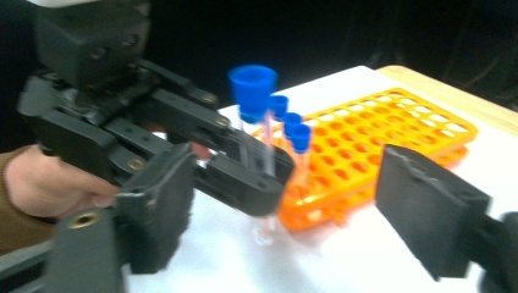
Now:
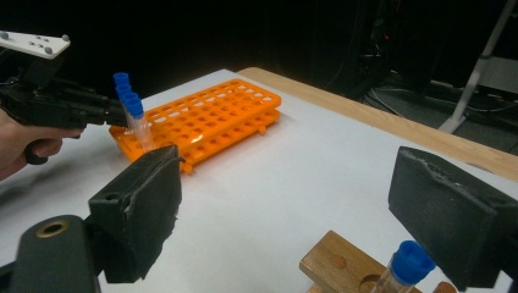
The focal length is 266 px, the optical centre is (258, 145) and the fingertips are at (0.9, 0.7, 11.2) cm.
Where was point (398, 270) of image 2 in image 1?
out of view
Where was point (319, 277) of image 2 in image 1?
out of view
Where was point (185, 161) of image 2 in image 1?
[337, 209]
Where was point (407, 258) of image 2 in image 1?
out of view
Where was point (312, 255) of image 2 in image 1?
out of view
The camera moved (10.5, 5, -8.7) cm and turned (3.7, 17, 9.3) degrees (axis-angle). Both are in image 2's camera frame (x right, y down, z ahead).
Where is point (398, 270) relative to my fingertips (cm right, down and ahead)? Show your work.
In image 1: out of view, so can't triangulate
Depth by eye ~ 13.1 cm
Right of the camera = (x - centre x) * depth / focal length = (398 - 258) * 13.1 / 266 = 6.9 cm
Down from the camera = (y - centre y) * depth / focal length = (270 - 145) * 13.1 / 266 = 6.2 cm
From the fingertips = (right, down, depth) - fingertips = (6.9, 6.2, 13.1) - (0.9, 0.7, 11.2) = (6.0, 5.5, 1.9) cm
Between the fingers? no
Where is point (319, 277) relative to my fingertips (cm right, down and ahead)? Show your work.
In image 1: out of view, so can't triangulate
Depth by eye ~ 16.1 cm
Right of the camera = (x - centre x) * depth / focal length = (319 - 258) * 16.1 / 266 = 3.7 cm
Down from the camera = (y - centre y) * depth / focal length = (277 - 145) * 16.1 / 266 = 8.0 cm
From the fingertips = (right, down, depth) - fingertips = (3.7, 8.0, 16.1) - (0.9, 0.7, 11.2) = (2.8, 7.3, 4.9) cm
Between the fingers? no
